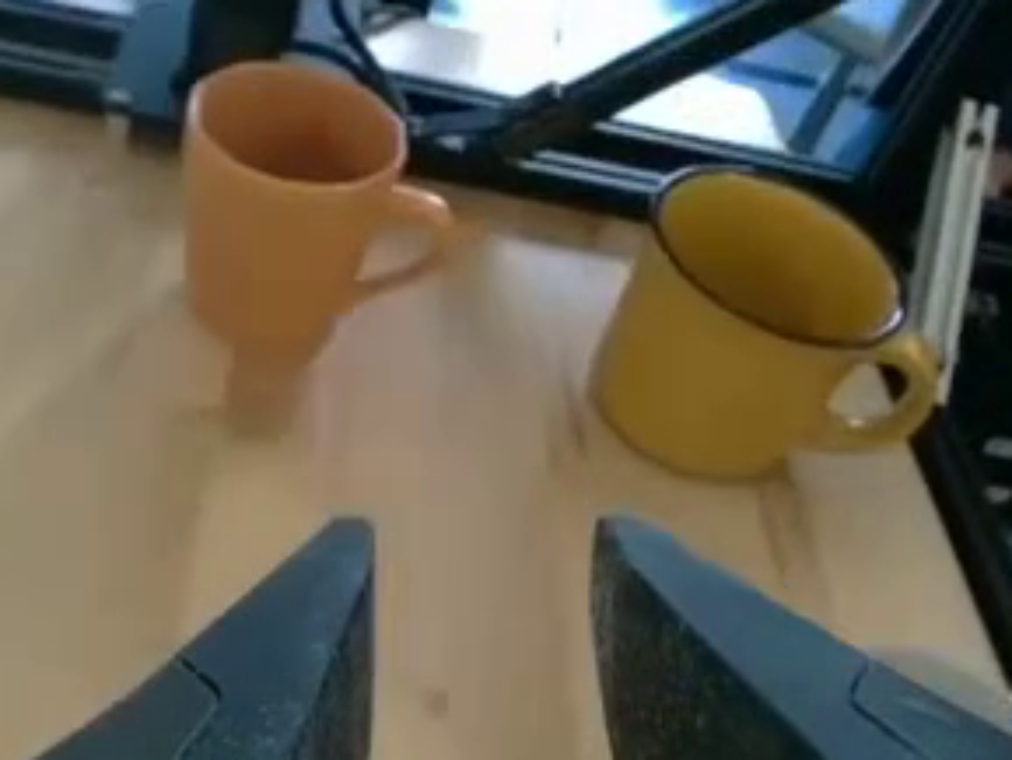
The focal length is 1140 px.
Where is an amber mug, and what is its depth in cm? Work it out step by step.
Pixel: (299, 145)
Edge pixels: (318, 68), (318, 351)
Size in the image = 351 - 68 = 283 px
Actual size ≈ 12.3 cm
Distance = focal length × actual size / size in the image = 1140 × 12.3 / 283 = 49.5 cm
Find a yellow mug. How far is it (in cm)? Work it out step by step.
Pixel: (688, 362)
Edge pixels: (625, 287), (932, 405)
Size in the image = √((932 - 625)² + (405 - 287)²) = 329 px
Actual size ≈ 14.4 cm
Distance = focal length × actual size / size in the image = 1140 × 14.4 / 329 = 49.9 cm
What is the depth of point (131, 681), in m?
0.378
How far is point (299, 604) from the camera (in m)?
0.084
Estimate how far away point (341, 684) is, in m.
0.077
